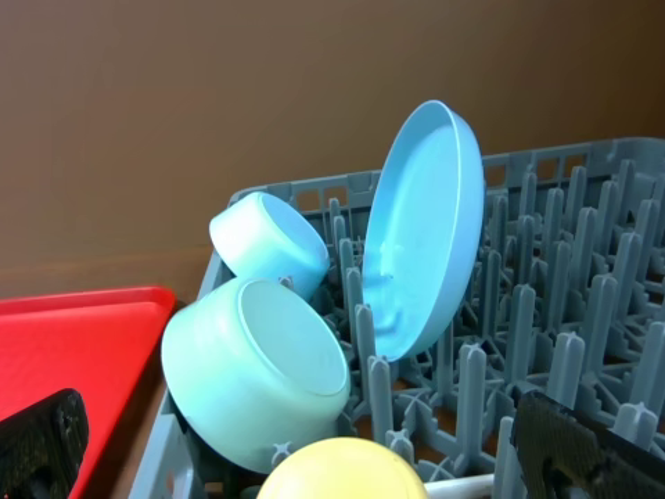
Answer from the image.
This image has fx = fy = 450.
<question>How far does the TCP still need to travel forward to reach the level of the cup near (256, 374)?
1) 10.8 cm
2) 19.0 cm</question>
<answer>1</answer>
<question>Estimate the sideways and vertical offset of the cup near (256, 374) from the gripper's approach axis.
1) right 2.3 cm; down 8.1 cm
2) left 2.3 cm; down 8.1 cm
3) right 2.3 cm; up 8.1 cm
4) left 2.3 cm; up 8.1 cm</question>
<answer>2</answer>
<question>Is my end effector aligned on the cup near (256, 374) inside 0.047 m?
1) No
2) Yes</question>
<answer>1</answer>
